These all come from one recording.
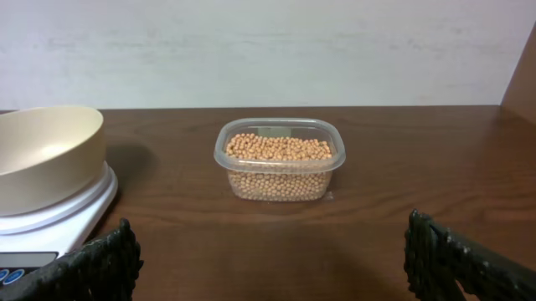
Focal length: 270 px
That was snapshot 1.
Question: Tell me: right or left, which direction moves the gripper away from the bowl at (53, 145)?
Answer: Right.

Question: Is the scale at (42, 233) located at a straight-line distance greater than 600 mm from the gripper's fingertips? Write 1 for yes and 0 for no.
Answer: 0

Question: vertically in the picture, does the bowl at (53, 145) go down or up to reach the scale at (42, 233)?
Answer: Down.

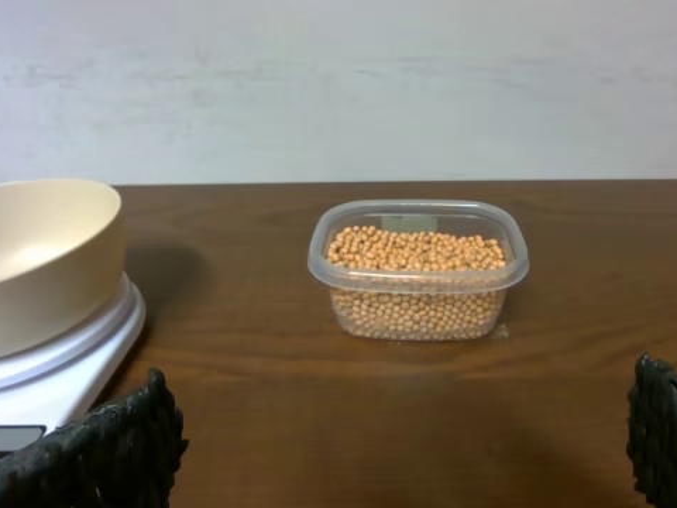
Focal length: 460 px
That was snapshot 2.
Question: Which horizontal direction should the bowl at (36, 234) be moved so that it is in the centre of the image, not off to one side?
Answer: Right.

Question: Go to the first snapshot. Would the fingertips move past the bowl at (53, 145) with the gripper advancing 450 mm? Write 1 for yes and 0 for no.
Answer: 1

